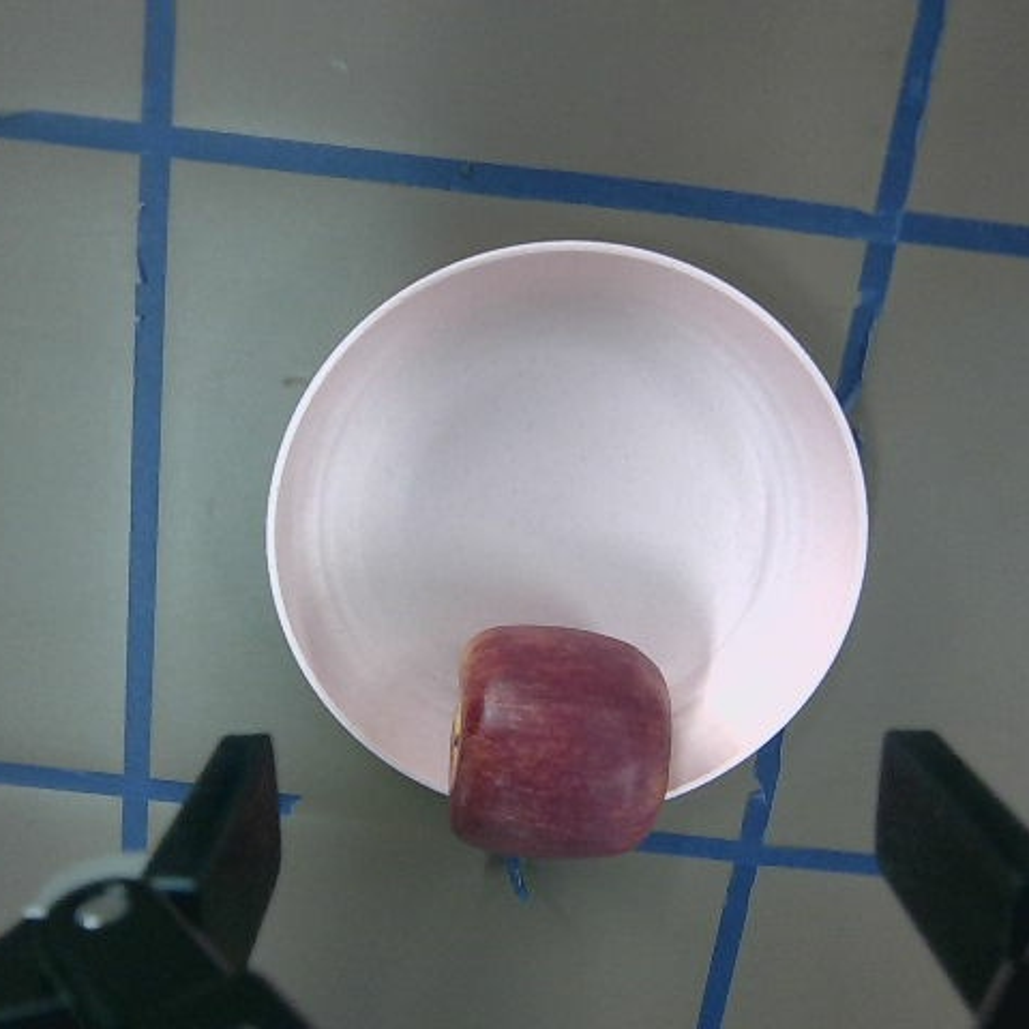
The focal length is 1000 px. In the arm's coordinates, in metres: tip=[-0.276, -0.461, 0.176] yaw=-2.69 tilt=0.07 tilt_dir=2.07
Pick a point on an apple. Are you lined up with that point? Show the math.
Apple: at (560, 740)
Spot straight below the gripper: (545, 470)
Gap right in the picture ≈ 0.002 m
Gap up in the picture ≈ -0.064 m
Picture right, in the arm's axes = (cos(yaw), sin(yaw)) = (cos(-2.69), sin(-2.69)) = (-0.900, -0.436)
Picture up, in the arm's axes = (-sin(yaw), cos(yaw)) = (0.436, -0.900)
Move = gap right * picture right + gap up * picture up = 0.002 * (-0.900, -0.436) + (-0.064) * (0.436, -0.900) = (-0.030, 0.057) m
Target = tip + move = (-0.276, -0.461) + (-0.030, 0.057) = (-0.306, -0.404) m
Distance to move = sqrt((-0.030)^2 + 0.057^2) = 0.064 m
Lined up (within 0.02 m)? 0.064 >= 0.02, so no
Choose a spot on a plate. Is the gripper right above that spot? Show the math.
Plate: at (549, 429)
Spot straight below the gripper: (545, 470)
Gap right in the picture ≈ 0.002 m
Gap up in the picture ≈ 0.015 m
Picture right, in the arm's axes = (cos(yaw), sin(yaw)) = (cos(-2.69), sin(-2.69)) = (-0.900, -0.436)
Picture up, in the arm's axes = (-sin(yaw), cos(yaw)) = (0.436, -0.900)
Move = gap right * picture right + gap up * picture up = 0.002 * (-0.900, -0.436) + 0.015 * (0.436, -0.900) = (0.005, -0.014) m
Target = tip + move = (-0.276, -0.461) + (0.005, -0.014) = (-0.271, -0.475) m
Distance to move = sqrt(0.005^2 + (-0.014)^2) = 0.015 m
Lined up (within 0.02 m)? 0.015 < 0.02, so yes
